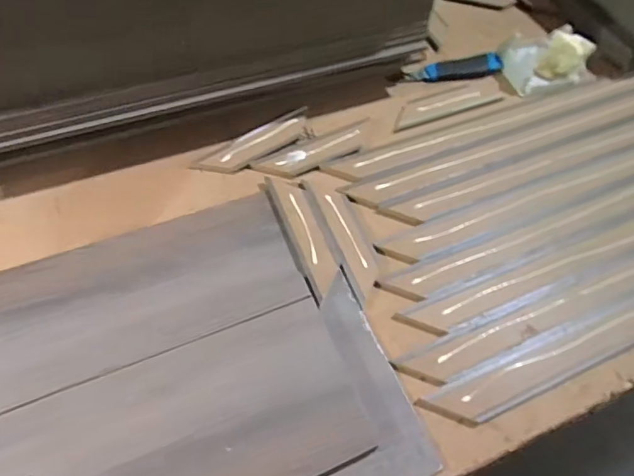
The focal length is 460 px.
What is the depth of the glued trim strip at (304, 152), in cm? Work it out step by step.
Endpoints: (252, 169), (368, 122)
Real span: about 17.1 cm
Span in the image = sqrt((368 - 252)^2 + (169 - 122)^2) = 125 px
Distance = focal length * real span / span in the image = 460 * 17.1 / 125 = 62.9 cm
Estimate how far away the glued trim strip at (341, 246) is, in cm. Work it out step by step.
Endpoints: (302, 179), (365, 305)
Real span: about 17.2 cm
Span in the image = sqrt((365 - 302)^2 + (305 - 179)^2) = 141 px
Distance = focal length * real span / span in the image = 460 * 17.2 / 141 = 56.1 cm
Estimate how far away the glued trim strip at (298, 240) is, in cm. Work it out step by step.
Endpoints: (264, 177), (322, 300)
Real span: about 16.4 cm
Span in the image = sqrt((322 - 264)^2 + (300 - 177)^2) = 136 px
Distance = focal length * real span / span in the image = 460 * 16.4 / 136 = 55.5 cm
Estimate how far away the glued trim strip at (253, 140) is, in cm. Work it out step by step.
Endpoints: (191, 168), (306, 106)
Real span: about 18.0 cm
Span in the image = sqrt((306 - 191)^2 + (168 - 106)^2) = 131 px
Distance = focal length * real span / span in the image = 460 * 18.0 / 131 = 63.2 cm
